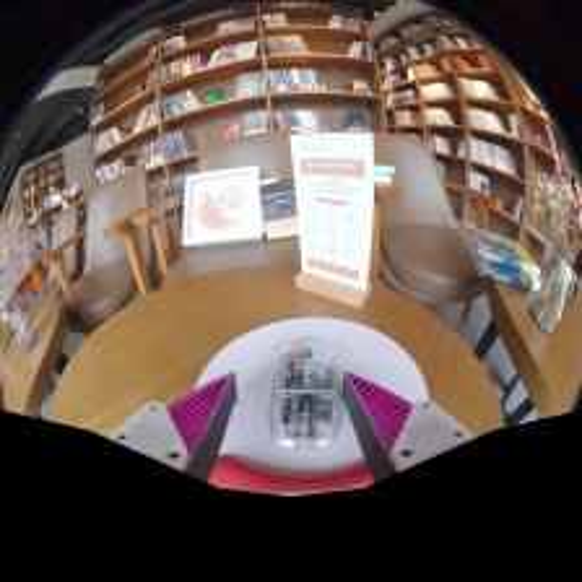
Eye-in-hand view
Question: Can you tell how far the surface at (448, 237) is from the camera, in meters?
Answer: The camera is 0.732 meters from the surface at (448, 237).

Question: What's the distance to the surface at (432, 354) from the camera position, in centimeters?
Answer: It's about 22.0 centimeters away.

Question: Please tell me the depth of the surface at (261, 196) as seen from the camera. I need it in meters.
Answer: I'd estimate 0.775 meters.

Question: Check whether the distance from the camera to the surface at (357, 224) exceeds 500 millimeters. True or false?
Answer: false

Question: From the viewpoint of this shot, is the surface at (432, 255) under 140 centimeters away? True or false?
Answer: true

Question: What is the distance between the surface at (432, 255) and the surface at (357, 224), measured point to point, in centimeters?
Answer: Roughly 50.8 centimeters in a straight line.

